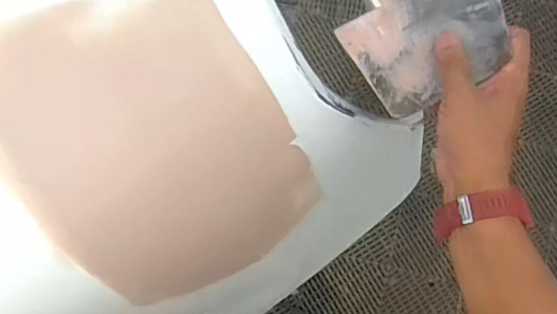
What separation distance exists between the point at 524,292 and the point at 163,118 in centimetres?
31.1

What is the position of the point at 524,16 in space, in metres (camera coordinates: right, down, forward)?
(0.696, -0.399, 1.446)

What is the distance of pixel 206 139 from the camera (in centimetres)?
46.8

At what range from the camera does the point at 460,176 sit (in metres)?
0.41

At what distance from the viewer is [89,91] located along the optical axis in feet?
1.42

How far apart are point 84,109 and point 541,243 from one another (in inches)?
49.67

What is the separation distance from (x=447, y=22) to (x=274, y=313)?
105.2cm

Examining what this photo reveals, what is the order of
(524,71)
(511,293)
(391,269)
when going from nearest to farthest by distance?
(511,293)
(524,71)
(391,269)

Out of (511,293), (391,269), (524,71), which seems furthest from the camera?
(391,269)

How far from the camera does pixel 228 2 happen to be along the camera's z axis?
449 millimetres

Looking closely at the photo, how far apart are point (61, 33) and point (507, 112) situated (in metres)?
0.34

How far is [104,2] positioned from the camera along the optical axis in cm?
42.7

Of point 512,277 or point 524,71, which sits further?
point 524,71

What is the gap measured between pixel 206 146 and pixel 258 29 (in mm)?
108

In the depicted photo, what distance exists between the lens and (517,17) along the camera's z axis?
1.45m

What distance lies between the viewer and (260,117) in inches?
18.57

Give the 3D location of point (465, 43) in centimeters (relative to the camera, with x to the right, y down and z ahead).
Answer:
(16.0, -9.7, 44.4)

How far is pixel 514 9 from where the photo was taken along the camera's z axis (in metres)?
1.45

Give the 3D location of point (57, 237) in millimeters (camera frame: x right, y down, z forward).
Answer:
(-173, 64, 449)

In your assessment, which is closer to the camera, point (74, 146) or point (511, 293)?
point (511, 293)

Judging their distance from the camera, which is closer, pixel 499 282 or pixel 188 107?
pixel 499 282

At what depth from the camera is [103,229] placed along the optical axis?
0.46 m

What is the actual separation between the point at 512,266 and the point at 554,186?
112.9 cm
